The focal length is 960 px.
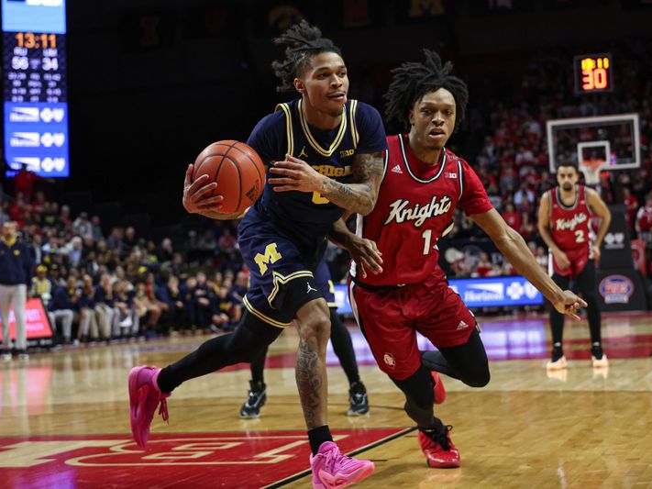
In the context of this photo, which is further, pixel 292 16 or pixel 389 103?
pixel 292 16

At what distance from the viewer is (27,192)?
22.4 m

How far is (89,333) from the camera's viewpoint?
17.8m

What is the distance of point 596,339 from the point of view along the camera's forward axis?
28.6 ft

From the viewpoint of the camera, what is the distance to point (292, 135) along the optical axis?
4.49 metres

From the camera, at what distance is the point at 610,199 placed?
20133 millimetres

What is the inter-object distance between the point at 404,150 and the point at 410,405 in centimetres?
127

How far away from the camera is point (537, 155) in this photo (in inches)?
992

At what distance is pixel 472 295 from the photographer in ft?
63.6

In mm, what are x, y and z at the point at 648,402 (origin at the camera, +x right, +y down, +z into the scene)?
(2076, 1014, 6132)

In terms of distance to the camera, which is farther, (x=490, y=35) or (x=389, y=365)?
(x=490, y=35)

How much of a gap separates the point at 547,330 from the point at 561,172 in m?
5.80

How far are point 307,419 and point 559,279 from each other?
207 inches

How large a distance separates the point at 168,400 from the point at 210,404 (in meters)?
0.59

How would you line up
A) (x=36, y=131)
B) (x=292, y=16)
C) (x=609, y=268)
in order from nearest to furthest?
(x=609, y=268) → (x=36, y=131) → (x=292, y=16)

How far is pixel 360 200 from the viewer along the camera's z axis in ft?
14.0

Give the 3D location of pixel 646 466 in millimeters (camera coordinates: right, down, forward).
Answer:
(1389, 963, 4140)

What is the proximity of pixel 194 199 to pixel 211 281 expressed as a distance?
1861 cm

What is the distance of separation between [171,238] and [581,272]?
19.1 metres

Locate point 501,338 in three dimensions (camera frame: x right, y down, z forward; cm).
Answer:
(243, 130, 1325)

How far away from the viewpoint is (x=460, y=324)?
4.73m

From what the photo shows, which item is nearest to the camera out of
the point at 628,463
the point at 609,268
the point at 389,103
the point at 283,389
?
the point at 628,463

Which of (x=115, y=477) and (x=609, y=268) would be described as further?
(x=609, y=268)
